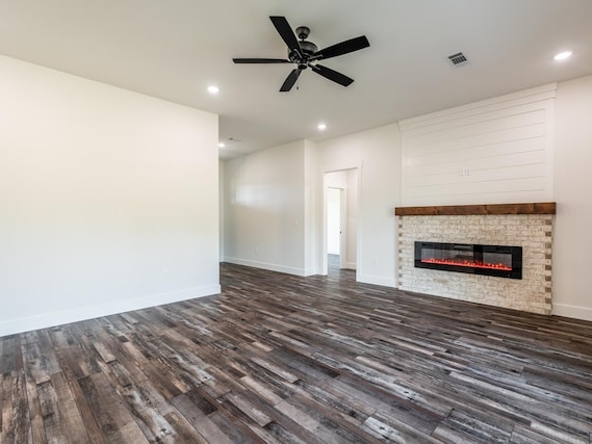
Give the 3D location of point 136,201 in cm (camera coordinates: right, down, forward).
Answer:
(-231, -30, 428)

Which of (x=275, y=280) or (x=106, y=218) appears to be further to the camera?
(x=275, y=280)

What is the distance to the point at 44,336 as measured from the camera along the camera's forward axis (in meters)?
3.30

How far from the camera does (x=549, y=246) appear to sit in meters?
3.78

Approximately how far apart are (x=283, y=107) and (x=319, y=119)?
818 mm

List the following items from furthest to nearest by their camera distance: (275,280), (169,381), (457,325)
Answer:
(275,280), (457,325), (169,381)

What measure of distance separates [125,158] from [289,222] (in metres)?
3.59

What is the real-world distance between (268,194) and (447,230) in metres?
4.20

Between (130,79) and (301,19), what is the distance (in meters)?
2.53

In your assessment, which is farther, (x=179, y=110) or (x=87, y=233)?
(x=179, y=110)

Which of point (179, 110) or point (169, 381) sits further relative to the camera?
point (179, 110)

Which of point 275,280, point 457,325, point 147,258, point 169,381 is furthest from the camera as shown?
point 275,280

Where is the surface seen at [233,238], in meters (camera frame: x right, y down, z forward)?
(-1.78, 0.48, 8.36)

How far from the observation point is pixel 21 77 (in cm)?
347

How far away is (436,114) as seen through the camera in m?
4.76

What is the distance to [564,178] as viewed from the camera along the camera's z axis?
3711 millimetres

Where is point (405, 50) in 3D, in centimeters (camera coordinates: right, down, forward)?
(118, -184, 305)

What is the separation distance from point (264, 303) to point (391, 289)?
236cm

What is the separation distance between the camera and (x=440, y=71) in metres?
3.44

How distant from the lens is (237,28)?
9.18 ft

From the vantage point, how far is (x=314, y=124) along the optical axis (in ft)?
17.9

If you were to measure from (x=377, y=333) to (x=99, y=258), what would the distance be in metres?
3.72

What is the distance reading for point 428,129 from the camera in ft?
16.1
